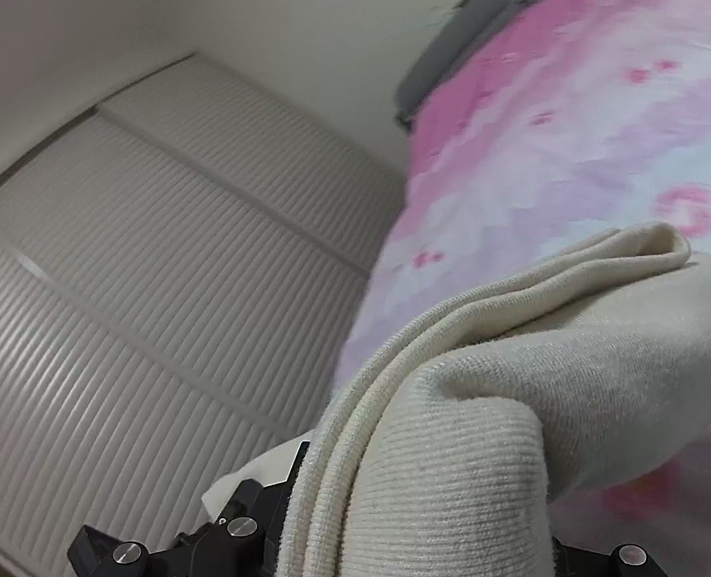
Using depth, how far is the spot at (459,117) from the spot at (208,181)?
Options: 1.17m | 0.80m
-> 1.17m
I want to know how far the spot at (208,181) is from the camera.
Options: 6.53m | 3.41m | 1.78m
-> 1.78m
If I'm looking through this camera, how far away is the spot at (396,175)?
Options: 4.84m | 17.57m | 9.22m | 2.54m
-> 2.54m
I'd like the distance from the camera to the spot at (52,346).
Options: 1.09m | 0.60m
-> 1.09m
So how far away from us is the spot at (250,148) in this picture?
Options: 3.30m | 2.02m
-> 2.02m
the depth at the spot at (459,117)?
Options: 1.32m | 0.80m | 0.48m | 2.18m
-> 1.32m
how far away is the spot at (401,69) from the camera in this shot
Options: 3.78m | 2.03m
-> 2.03m
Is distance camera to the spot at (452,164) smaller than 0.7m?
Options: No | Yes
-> No
